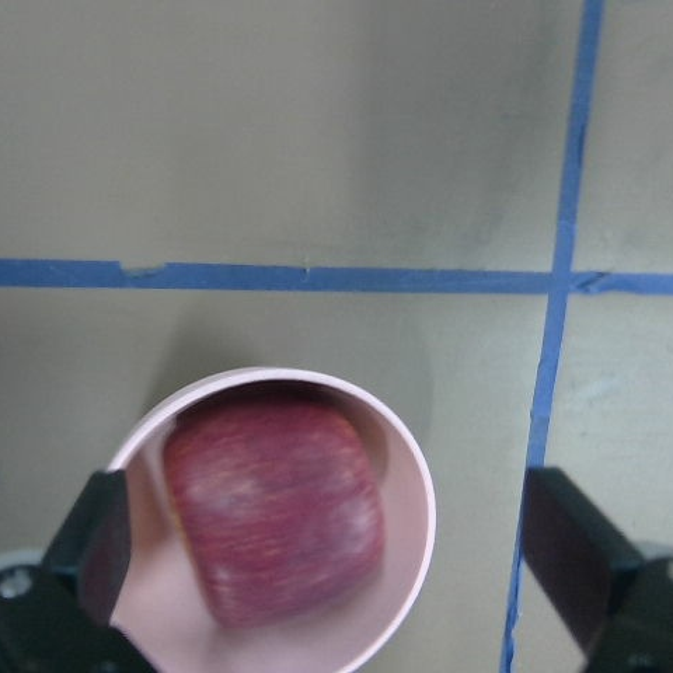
Distance from the jaw tips to the bowl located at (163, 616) along the approach axis?
(A) 12 cm
(B) 4 cm
(C) 8 cm
(D) 6 cm

C

Say the move that gets the fingers lined up with the bowl.
(A) left: 6 cm / down: 9 cm
(B) right: 6 cm / up: 9 cm
(C) left: 6 cm / up: 9 cm
(D) right: 6 cm / down: 9 cm

A

Please report the distance between the fingertips and the apple.
(A) 5 cm
(B) 11 cm
(C) 7 cm

A

